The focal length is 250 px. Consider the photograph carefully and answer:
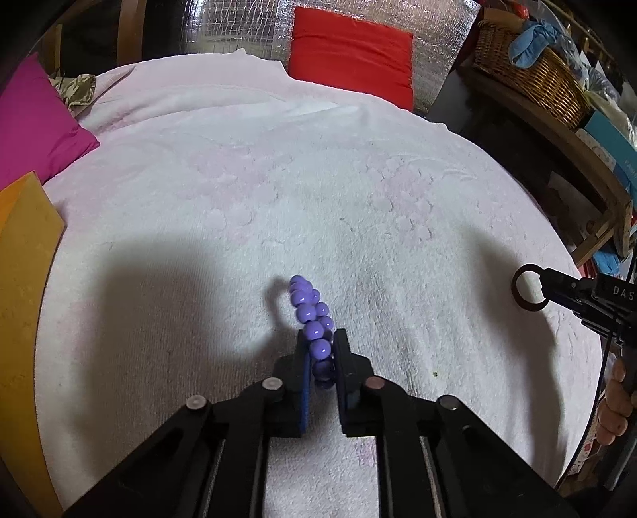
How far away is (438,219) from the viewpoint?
0.713ft

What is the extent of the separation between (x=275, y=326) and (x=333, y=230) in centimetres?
8.5

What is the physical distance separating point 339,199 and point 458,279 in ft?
0.396

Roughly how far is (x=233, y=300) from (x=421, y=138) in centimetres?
42.9

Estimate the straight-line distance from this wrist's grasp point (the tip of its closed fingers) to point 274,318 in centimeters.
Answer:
2.6

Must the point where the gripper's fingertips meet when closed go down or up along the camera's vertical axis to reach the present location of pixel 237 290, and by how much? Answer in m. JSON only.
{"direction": "up", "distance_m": 0.025}

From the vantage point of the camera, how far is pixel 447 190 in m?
0.261

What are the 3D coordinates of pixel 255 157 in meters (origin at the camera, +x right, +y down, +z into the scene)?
(-0.061, -0.112, 0.213)

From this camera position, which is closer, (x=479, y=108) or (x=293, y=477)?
(x=293, y=477)

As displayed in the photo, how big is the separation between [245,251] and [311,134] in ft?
0.645

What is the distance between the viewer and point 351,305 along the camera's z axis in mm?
147

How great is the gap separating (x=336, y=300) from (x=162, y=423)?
12.1 cm

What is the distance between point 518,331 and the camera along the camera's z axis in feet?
0.534

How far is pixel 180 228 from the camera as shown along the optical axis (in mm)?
150

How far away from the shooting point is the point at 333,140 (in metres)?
0.267

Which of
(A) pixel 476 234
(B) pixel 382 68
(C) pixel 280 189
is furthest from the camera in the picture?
(B) pixel 382 68

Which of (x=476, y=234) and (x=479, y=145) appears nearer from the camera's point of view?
(x=476, y=234)

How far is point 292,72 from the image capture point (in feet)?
1.617

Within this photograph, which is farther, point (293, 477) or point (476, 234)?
point (476, 234)

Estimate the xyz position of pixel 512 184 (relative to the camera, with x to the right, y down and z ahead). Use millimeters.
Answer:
(481, -220, 432)

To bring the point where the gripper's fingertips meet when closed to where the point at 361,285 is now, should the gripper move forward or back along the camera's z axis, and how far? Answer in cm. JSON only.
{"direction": "forward", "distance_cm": 2.6}

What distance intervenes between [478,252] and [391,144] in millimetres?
197

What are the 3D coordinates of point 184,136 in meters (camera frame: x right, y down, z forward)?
(-0.158, -0.162, 0.225)

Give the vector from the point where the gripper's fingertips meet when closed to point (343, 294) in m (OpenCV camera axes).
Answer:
(0.016, -0.022, 0.019)

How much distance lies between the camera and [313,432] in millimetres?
101

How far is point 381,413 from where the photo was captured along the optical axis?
65 mm

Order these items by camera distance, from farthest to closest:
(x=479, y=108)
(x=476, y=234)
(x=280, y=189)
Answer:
(x=479, y=108)
(x=476, y=234)
(x=280, y=189)
